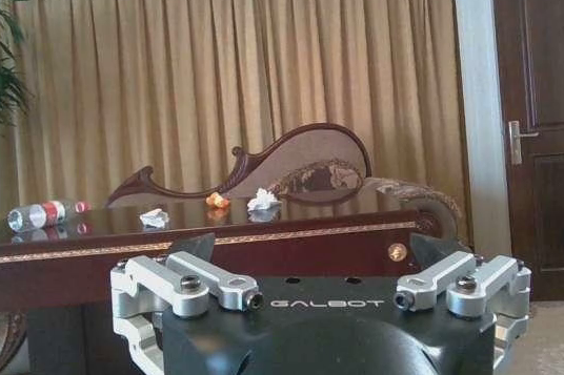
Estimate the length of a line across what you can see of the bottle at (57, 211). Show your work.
True size ~ 21.0 cm
Opposite edges: (7, 221), (88, 206)
Size in pixels = sqrt((88 - 7)**2 + (221 - 206)**2) = 82 px
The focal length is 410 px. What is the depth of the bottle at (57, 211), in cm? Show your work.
Depth = focal length * true size / size in pixels = 410 * 21.0 / 82 = 105.0 cm
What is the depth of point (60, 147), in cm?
300.4
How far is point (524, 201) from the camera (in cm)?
226.2
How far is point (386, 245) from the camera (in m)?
0.97
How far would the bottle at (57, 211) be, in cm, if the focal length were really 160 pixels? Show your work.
Depth = focal length * true size / size in pixels = 160 * 21.0 / 82 = 41.0 cm
